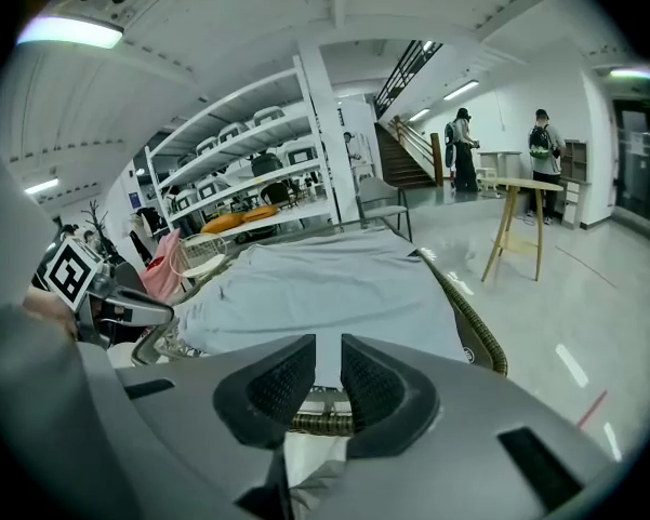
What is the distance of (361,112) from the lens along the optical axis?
2.865 metres

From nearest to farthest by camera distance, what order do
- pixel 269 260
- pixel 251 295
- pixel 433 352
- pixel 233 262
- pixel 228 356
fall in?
pixel 228 356
pixel 433 352
pixel 251 295
pixel 269 260
pixel 233 262

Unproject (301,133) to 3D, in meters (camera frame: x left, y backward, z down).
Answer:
(0.270, -1.573, -1.437)

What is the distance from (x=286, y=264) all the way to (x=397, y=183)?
414.0 centimetres

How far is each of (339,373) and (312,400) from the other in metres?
0.039

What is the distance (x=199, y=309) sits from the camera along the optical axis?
0.304 metres

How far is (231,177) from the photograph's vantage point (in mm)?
1857

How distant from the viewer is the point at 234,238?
2633mm

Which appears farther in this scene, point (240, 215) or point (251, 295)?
point (240, 215)

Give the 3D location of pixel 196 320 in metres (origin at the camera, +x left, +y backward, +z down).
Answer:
(0.261, -0.273, 0.125)

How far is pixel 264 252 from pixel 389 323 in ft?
1.541

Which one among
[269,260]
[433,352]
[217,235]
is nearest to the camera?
[433,352]

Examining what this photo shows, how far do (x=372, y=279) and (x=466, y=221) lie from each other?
8.697 feet

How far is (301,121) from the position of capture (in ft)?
3.954

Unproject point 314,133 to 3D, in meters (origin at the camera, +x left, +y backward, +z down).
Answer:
(0.088, -1.137, -1.034)

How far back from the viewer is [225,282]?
39.5cm

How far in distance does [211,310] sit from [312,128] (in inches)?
57.09

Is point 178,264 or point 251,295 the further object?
point 178,264

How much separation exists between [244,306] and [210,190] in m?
1.909

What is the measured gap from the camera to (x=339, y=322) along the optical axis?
8.50 inches

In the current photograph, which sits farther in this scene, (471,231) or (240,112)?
(471,231)

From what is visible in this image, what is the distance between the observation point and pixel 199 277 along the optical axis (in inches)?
46.85

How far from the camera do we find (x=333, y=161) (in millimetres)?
1590
